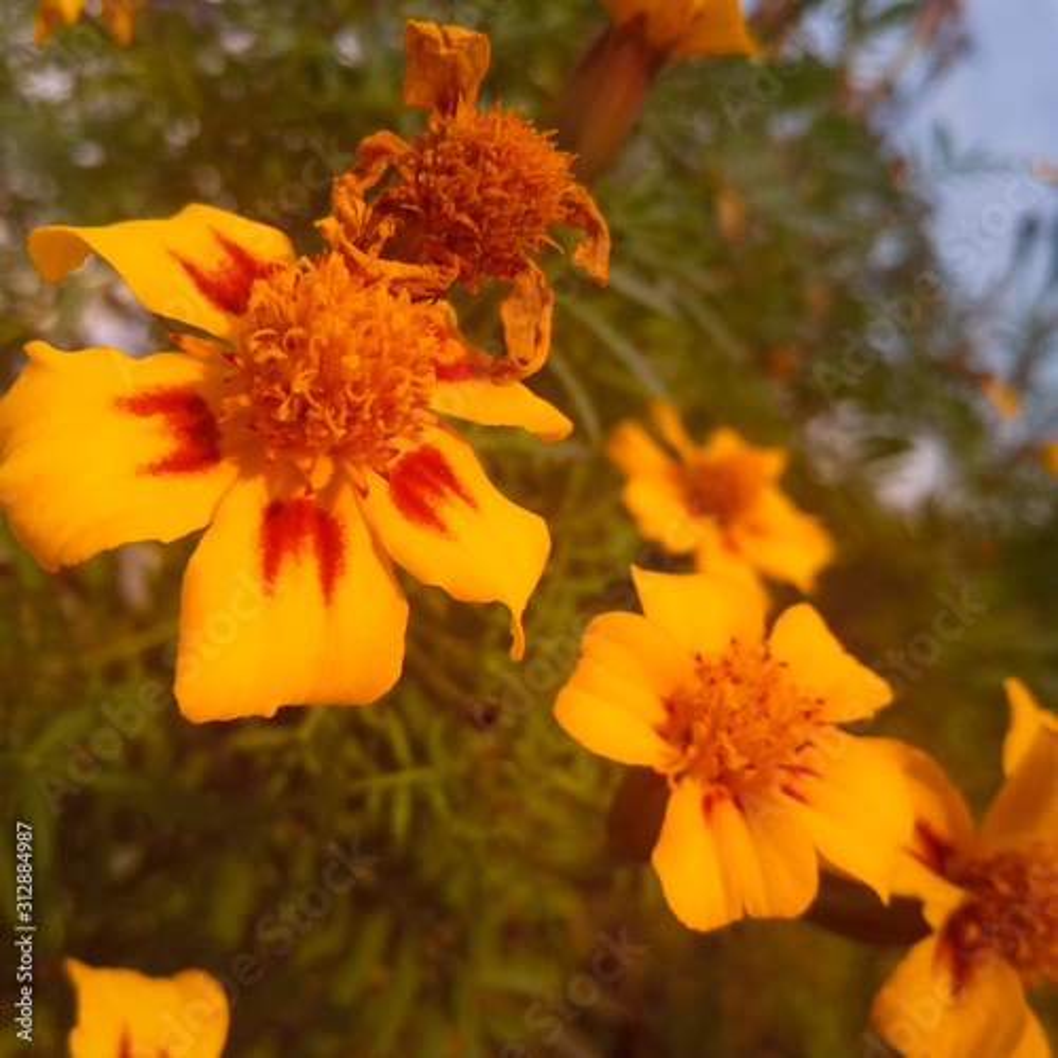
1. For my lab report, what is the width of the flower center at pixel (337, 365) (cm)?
A gripper closing on the flower center at pixel (337, 365) needs an opening of about 1.5 cm.
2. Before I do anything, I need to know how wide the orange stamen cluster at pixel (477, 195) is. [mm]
For the orange stamen cluster at pixel (477, 195), the width is 16 mm.
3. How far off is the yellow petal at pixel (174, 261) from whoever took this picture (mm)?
The yellow petal at pixel (174, 261) has a depth from the camera of 116 mm.
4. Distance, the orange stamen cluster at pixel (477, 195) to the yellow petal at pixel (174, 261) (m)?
The straight-line distance between the orange stamen cluster at pixel (477, 195) and the yellow petal at pixel (174, 261) is 0.024 m.
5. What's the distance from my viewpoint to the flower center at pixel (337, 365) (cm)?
The range from the camera to the flower center at pixel (337, 365) is 11.4 cm.
